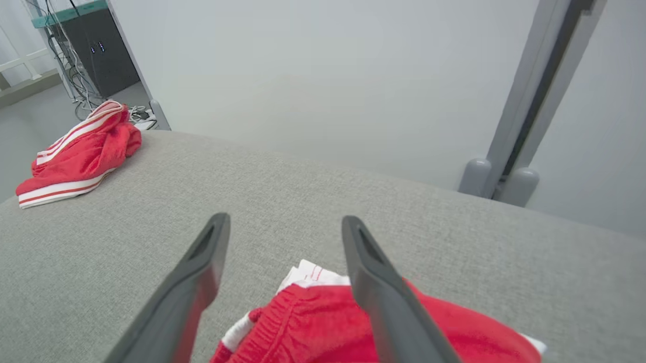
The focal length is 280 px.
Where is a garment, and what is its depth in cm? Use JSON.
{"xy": [70, 167], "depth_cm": 34.9}
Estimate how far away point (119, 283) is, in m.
0.238
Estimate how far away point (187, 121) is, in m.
0.942
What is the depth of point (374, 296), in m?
0.076
